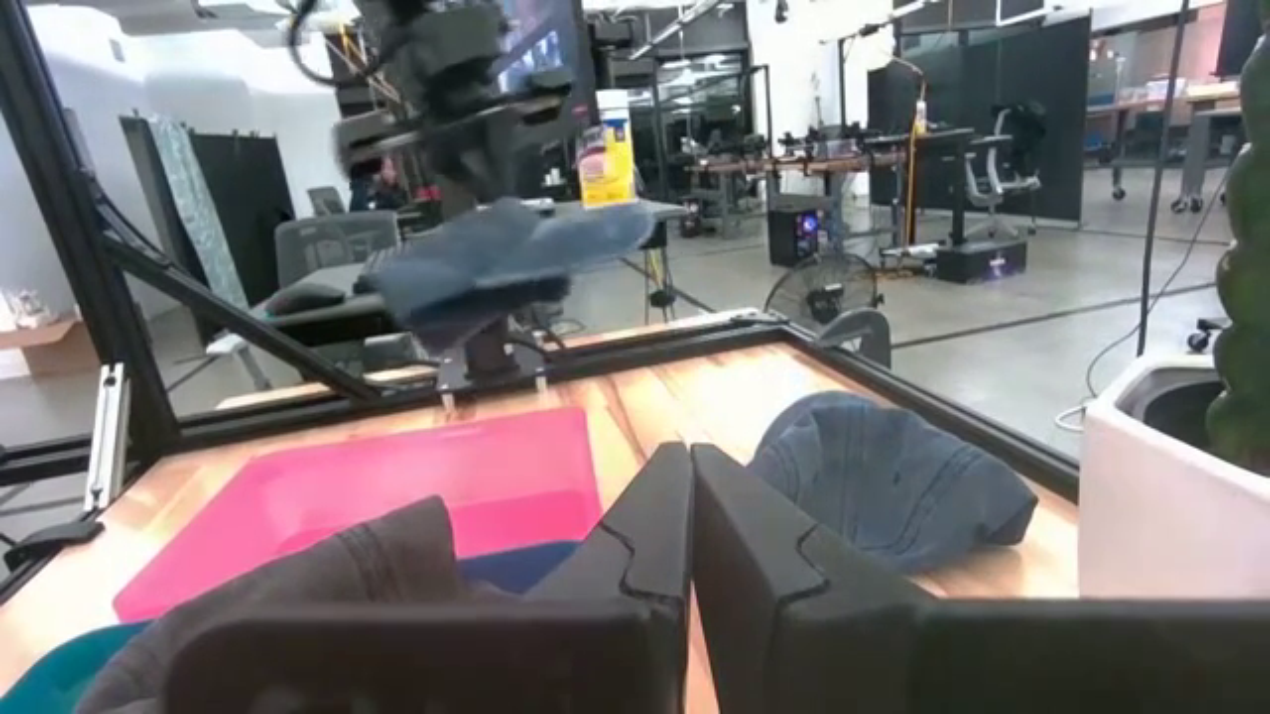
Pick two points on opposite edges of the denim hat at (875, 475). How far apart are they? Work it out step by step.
Real size: about 16.2 cm
Edges: (774, 420), (1004, 545)
Size in the image = sqrt((1004 - 774)^2 + (545 - 420)^2) = 262 px
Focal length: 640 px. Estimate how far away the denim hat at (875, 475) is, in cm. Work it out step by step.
Depth = focal length * real size / size in the image = 640 * 16.2 / 262 = 39.6 cm
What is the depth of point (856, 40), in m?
4.73
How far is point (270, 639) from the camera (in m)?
0.03
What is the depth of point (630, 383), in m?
0.73
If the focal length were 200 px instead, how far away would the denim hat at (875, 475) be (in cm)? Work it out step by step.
Depth = focal length * real size / size in the image = 200 * 16.2 / 262 = 12.4 cm
